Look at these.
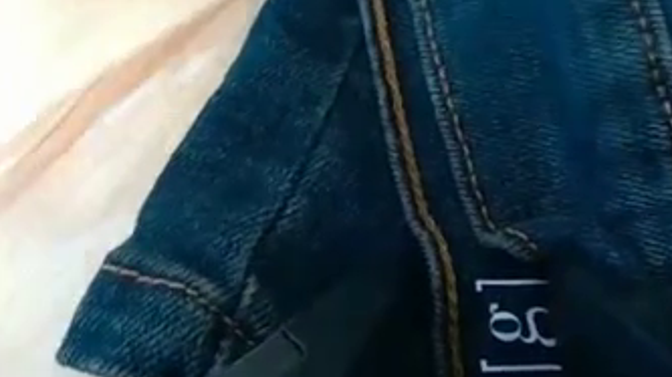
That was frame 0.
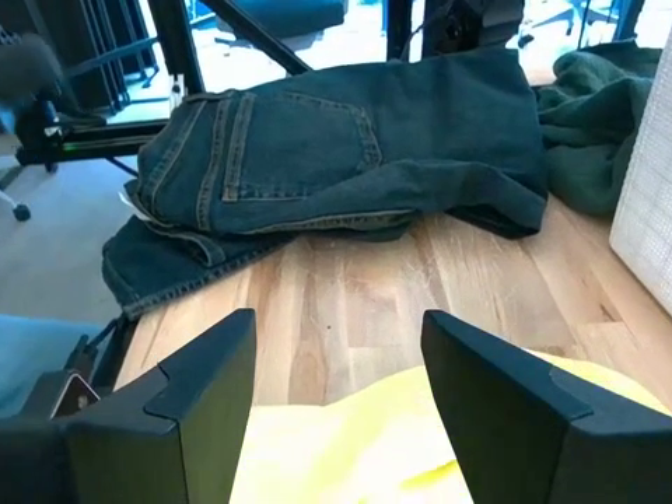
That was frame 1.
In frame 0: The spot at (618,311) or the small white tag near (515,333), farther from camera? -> small white tag near (515,333)
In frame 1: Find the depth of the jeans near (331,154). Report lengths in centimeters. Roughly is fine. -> 48
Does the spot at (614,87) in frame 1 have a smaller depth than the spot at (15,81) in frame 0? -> Nope
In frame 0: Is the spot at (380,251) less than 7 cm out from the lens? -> Nope
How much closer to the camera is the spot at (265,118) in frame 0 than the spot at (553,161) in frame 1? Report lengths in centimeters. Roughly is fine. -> 38
